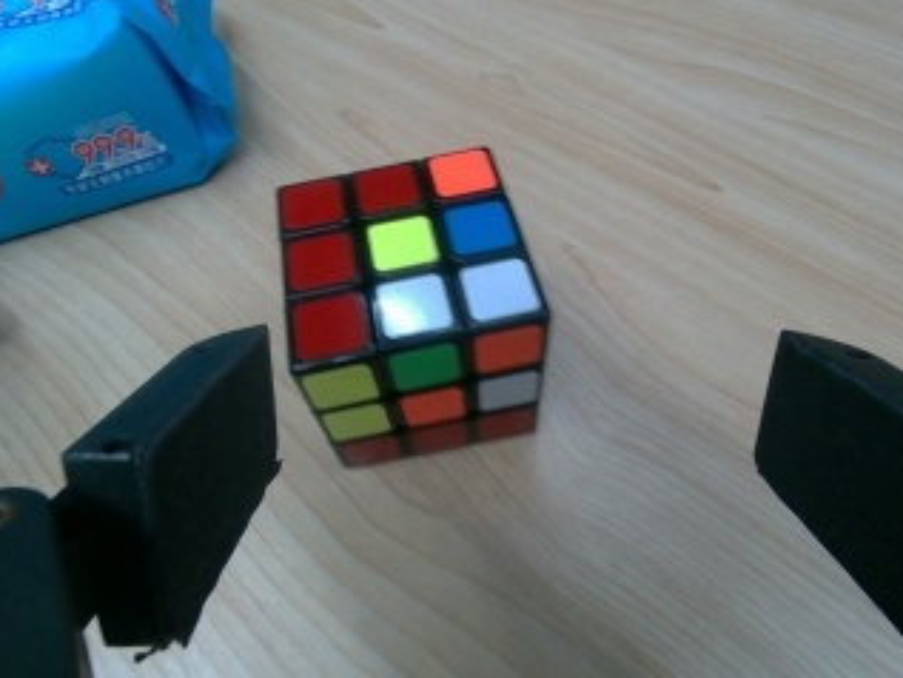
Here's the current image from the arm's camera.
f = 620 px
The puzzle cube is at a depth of 13cm.
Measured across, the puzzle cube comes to 5cm.
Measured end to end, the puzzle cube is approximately 7cm.
